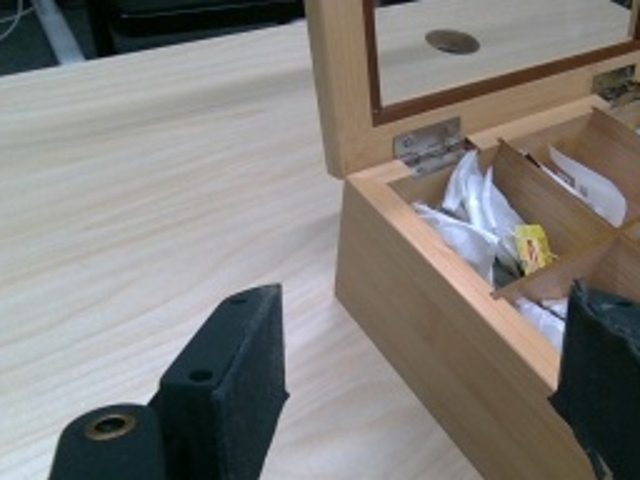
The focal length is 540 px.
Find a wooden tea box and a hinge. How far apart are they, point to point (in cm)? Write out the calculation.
Wooden tea box: at (428, 91), depth ≈ 23.7 cm
Hinge: at (428, 148), depth ≈ 24.0 cm
Difference in the image plane ≈ 2.5 cm
Depth difference = 24.0 − 23.7 = 0.3 cm
Distance = √(difference in the image plane² + depth difference²) = √(2.5² + 0.3²) = 2.5 cm
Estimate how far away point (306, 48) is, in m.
0.446
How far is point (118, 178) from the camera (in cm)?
31.5
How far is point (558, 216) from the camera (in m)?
0.235
